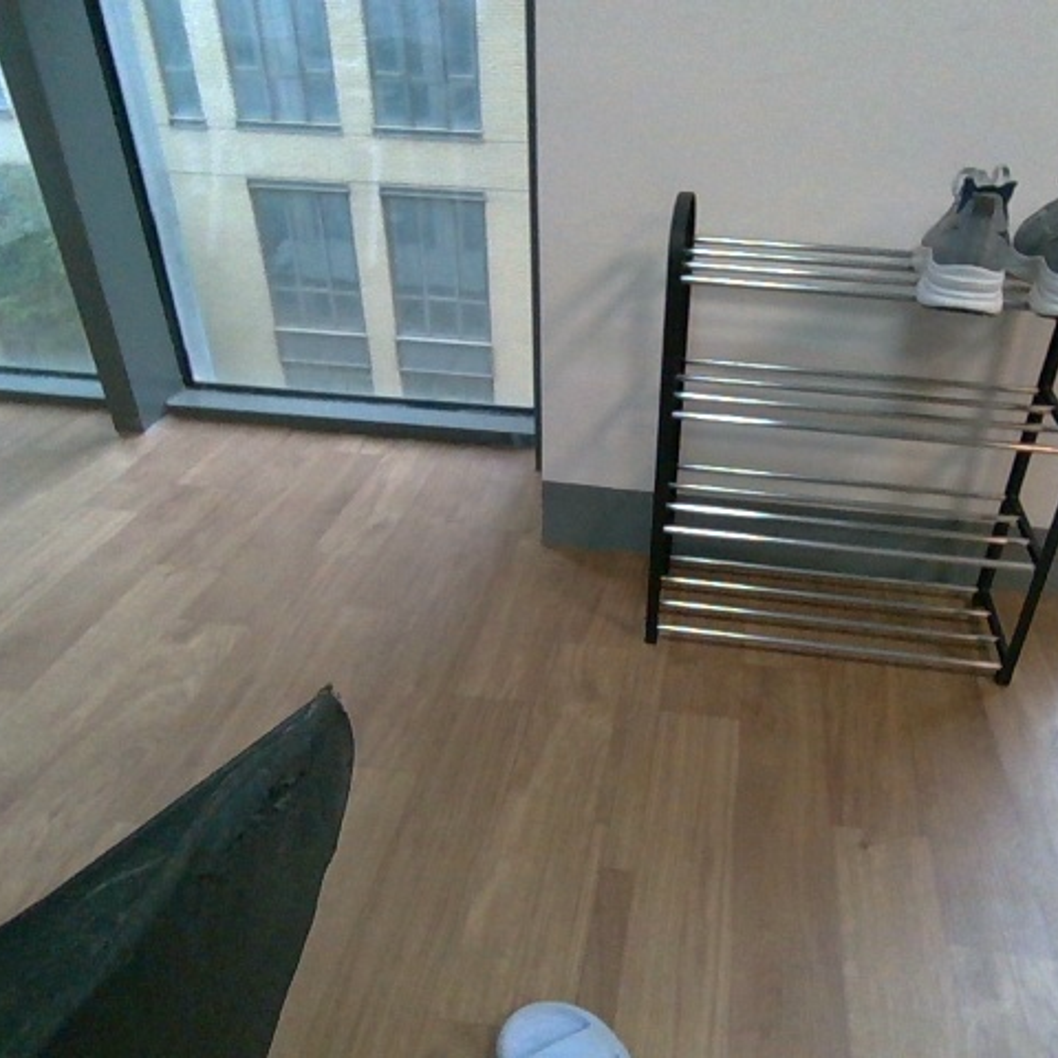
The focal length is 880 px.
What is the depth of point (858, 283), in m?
0.988
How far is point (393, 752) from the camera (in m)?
0.929
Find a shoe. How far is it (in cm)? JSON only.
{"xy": [964, 252], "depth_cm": 83.3}
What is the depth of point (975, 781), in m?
0.911
